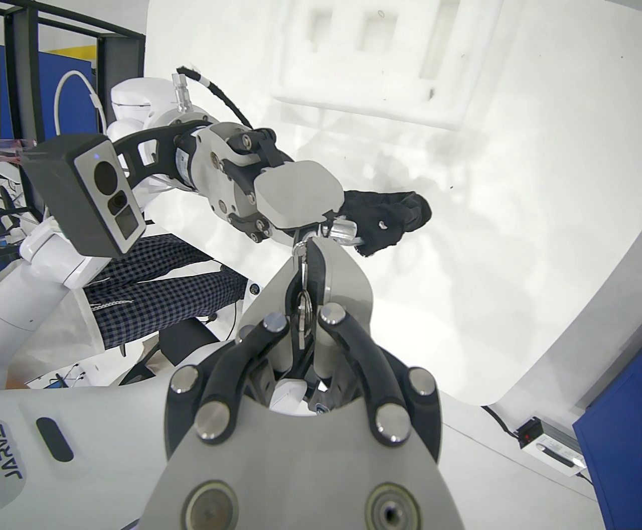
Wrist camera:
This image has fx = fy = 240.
(1) what depth is the small silver key located at (302,300) at
Measure in inches. A rough figure will do.
Solution: In camera coordinates, the small silver key located at (302,300) has a depth of 4 in.
(2) does the surface at (454,293) sit further than 6.8 in away from the lens
Write 1 for yes and 0 for no.
Solution: 1
(3) distance from the small silver key located at (302,300) to the surface at (126,49)? Measure in inches. A rough figure will do.
Solution: The estimated distance from the surface at (126,49) to the small silver key located at (302,300) is 50 in.
(4) When you look at this photo, can you tell me which of the two, the surface at (244,272) or the surface at (126,49), is positioned farther away from the camera that took it?
Solution: Seen from the camera, of the surface at (244,272) and the surface at (126,49) the further one is the surface at (126,49).
(5) Compute the depth of the surface at (230,13) in camera coordinates. Measure in inches. A rough figure will do.
Solution: Along the camera's viewing axis, the surface at (230,13) is 17 in out.
(6) Work out how far the surface at (545,449) is from the camera's viewpoint. Measure in inches. A rough figure will do.
Solution: In camera coordinates, the surface at (545,449) has a depth of 33 in.
